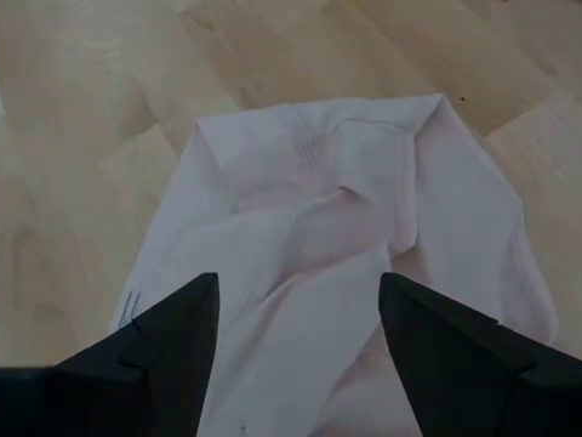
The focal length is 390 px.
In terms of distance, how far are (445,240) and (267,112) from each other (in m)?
0.106

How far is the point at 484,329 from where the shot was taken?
0.074 metres

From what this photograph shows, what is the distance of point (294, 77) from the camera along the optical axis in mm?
219

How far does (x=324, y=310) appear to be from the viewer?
0.558ft

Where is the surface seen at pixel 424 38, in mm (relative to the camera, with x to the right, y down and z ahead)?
(71, -96, 215)

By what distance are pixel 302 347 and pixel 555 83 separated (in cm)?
17.2

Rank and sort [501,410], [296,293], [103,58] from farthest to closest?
[103,58]
[296,293]
[501,410]

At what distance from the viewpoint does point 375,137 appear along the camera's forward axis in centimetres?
19.7

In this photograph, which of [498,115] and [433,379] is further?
[498,115]

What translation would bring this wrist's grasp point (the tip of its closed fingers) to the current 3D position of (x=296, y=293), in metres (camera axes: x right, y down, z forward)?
(0.000, 0.014, 0.065)

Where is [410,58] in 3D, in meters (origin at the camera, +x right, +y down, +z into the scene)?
(0.063, -0.084, 0.212)

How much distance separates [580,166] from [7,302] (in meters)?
0.284

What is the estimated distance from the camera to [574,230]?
171mm

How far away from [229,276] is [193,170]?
6.3cm

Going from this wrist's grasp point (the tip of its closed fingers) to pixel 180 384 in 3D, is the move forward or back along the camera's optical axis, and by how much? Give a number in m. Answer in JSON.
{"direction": "back", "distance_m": 0.038}

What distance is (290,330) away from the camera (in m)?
0.171

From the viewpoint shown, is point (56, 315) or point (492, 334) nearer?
point (492, 334)

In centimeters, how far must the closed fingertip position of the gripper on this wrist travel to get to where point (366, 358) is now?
7.2

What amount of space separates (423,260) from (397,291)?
0.084m

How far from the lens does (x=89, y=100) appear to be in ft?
0.778

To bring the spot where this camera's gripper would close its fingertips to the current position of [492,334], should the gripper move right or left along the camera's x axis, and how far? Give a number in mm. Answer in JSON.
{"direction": "right", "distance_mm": 33}

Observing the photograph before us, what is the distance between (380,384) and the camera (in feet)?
0.523

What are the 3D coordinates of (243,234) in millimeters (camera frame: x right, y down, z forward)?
(-23, 8, 183)

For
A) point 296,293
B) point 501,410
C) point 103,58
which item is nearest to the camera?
point 501,410

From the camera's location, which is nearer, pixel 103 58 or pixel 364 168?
pixel 364 168

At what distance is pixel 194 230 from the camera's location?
0.635 ft
